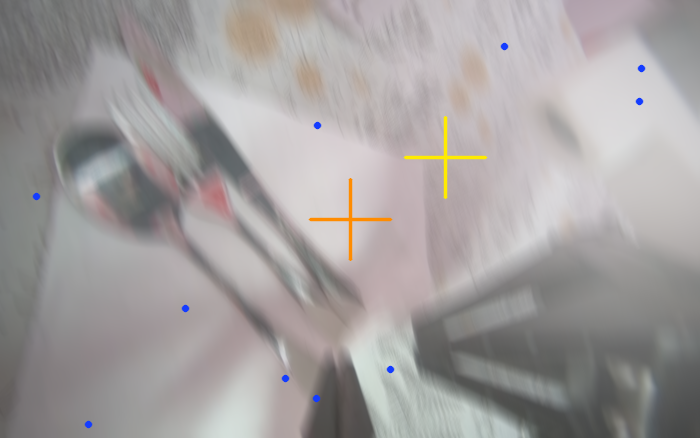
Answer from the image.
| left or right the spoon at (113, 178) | Left |
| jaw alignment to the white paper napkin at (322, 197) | 1.0 cm left, then 3.5 cm up |
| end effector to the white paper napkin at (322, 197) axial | 8.4 cm |
